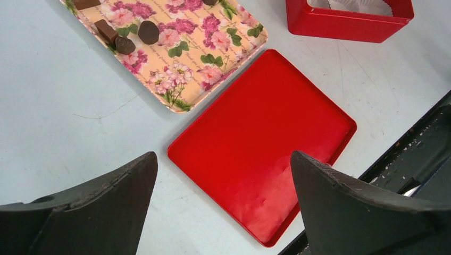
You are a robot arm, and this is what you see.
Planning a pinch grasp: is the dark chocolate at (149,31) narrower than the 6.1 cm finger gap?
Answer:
Yes.
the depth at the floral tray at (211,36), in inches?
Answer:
In camera coordinates, the floral tray at (211,36) has a depth of 14.9 in.
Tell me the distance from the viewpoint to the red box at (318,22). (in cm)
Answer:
The camera is separated from the red box at (318,22) by 37.7 cm.
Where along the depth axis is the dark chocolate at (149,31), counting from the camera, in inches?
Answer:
The range from the camera to the dark chocolate at (149,31) is 13.5 in.
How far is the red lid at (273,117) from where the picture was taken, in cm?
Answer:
The red lid at (273,117) appears at a camera distance of 36.6 cm.
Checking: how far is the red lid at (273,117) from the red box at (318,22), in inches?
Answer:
The vector from the red lid at (273,117) to the red box at (318,22) has a length of 7.0 in.
